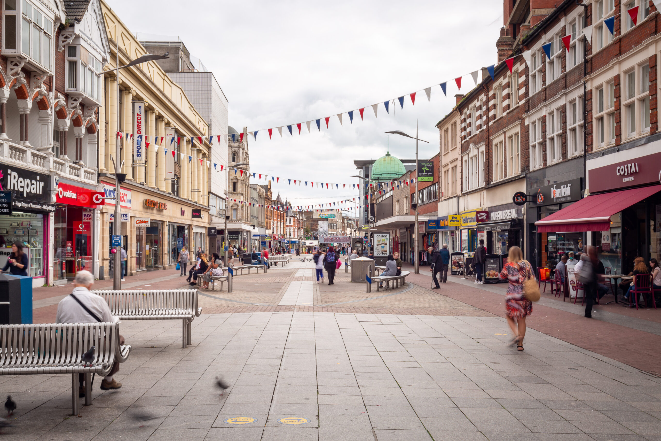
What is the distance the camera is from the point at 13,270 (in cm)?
1420

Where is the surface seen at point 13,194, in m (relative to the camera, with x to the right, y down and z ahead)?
(-10.58, -0.86, 17.70)

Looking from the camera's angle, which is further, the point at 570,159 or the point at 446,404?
the point at 570,159

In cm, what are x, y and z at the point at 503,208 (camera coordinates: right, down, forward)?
(885, -59, 2708)

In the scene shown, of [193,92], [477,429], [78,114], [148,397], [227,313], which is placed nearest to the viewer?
[477,429]

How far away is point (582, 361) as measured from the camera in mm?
7766

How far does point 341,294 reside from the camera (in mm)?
18031

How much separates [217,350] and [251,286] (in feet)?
43.2

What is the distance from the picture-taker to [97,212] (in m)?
25.1

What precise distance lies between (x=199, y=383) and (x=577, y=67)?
1846cm

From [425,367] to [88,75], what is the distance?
2175 cm

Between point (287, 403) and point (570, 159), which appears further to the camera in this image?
point (570, 159)

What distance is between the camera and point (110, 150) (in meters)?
28.0

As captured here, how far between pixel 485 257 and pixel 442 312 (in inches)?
387

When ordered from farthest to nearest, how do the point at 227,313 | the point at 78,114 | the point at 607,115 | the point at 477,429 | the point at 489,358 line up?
1. the point at 78,114
2. the point at 607,115
3. the point at 227,313
4. the point at 489,358
5. the point at 477,429

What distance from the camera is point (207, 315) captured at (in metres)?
12.2

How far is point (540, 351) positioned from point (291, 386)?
447 centimetres

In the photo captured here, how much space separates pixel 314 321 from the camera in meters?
11.2

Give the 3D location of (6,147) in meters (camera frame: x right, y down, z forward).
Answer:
(-10.60, -2.39, 17.31)

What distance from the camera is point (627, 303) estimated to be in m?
14.9

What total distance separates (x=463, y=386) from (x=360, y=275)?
58.7ft

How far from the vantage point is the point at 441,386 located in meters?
6.24

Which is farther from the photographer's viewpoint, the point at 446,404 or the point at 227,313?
the point at 227,313
